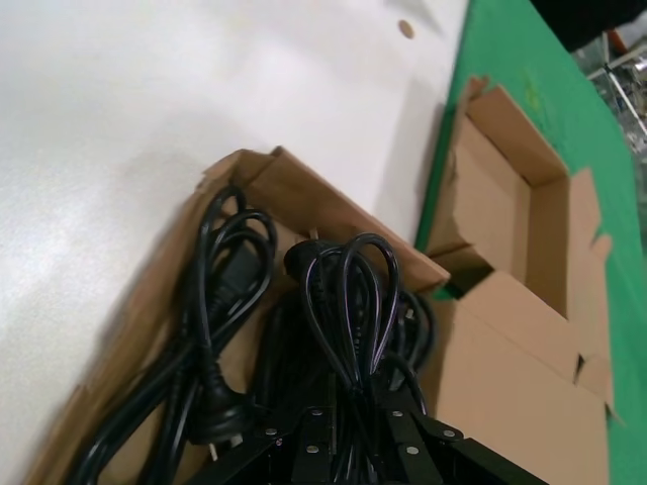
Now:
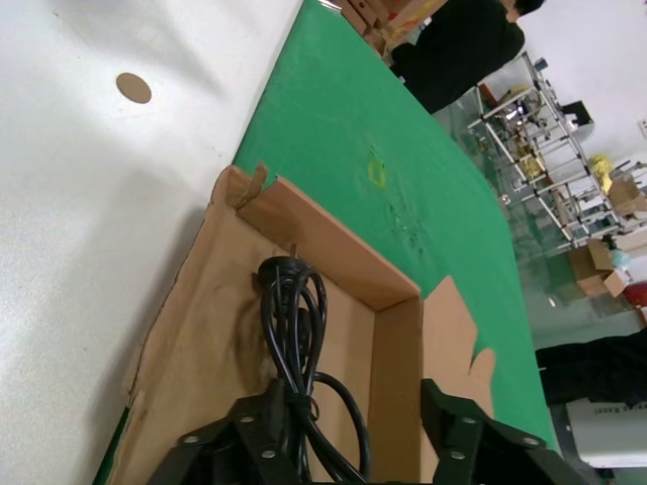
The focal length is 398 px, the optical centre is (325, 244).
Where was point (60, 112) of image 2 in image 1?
[383, 42]
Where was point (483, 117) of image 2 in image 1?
[608, 67]
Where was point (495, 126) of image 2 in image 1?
[621, 78]
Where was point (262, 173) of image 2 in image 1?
[486, 81]
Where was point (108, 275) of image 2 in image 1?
[412, 130]
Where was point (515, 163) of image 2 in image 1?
[639, 119]
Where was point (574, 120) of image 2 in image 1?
out of view
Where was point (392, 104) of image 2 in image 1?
[541, 45]
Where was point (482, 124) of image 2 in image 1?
[605, 75]
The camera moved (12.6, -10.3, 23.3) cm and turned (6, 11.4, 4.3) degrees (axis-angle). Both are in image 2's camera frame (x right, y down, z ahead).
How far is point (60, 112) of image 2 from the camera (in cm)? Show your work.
In image 1: (383, 42)
Lens distortion: small
With the camera's turn undone = (383, 42) rotated by (-6, -11.4, -4.3) degrees = (290, 92)
Disparity in x = 290 - 60 = 230 px
Pixels from centre = 290 - 325 = -35 px
Depth = (focal length * move right - pixels from centre * move ahead) / disparity = (398 * 12.6 - (-35) * 23.3) / 230 = (5014.8 - (-815.5)) / 230 = 5830.3 / 230 = 25.3 cm
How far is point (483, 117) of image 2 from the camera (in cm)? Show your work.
In image 1: (608, 67)
Lens distortion: small
With the camera's turn undone = (608, 67) rotated by (-6, -11.4, -4.3) degrees = (484, 115)
Disparity in y = 115 - 117 = -2 px, too small to triangulate
Estimated depth ~ 445.1 cm
